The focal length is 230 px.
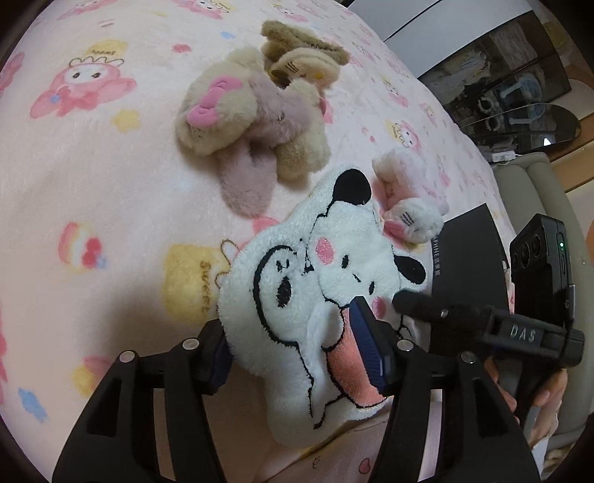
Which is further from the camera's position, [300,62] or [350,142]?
[350,142]

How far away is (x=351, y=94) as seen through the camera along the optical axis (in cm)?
26.5

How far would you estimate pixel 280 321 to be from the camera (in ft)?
0.32

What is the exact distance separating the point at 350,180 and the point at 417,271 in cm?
10.5

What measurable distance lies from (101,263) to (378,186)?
0.24 m

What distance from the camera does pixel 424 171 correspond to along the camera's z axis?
232 mm

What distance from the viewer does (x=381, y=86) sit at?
1.129 ft

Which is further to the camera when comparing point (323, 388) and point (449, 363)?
point (323, 388)

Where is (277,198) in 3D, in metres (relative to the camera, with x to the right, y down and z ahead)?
(-0.012, -0.030, 0.154)

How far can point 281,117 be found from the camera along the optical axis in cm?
11.7

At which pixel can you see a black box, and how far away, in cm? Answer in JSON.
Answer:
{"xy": [468, 256], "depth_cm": 24.1}

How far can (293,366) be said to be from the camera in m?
0.10

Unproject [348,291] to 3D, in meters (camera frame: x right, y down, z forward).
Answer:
(0.035, 0.033, 0.147)

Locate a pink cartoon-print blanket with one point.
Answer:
[92,185]

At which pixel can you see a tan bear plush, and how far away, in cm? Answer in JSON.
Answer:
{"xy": [300, 55], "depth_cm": 16.8}

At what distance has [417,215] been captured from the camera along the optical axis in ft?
0.64

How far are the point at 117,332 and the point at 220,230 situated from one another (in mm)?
78

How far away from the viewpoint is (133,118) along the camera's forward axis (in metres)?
0.10

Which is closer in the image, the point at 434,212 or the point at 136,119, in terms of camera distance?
the point at 136,119

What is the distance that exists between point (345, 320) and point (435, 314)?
0.07 metres

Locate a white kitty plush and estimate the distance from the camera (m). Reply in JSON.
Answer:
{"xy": [411, 219], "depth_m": 0.199}
